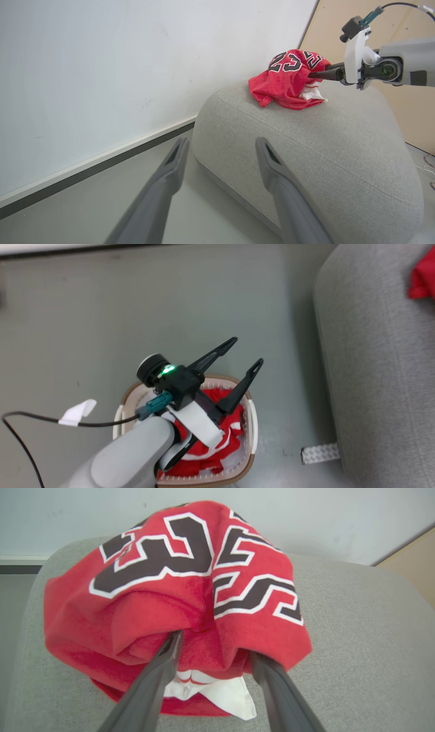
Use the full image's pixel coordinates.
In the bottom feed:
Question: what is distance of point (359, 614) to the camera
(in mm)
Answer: 262mm

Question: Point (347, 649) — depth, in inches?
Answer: 8.6in

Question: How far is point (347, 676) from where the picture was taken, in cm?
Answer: 19.8cm

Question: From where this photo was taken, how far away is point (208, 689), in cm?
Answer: 13.7cm

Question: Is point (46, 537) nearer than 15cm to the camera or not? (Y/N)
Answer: N

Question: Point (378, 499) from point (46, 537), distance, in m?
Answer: 0.893m

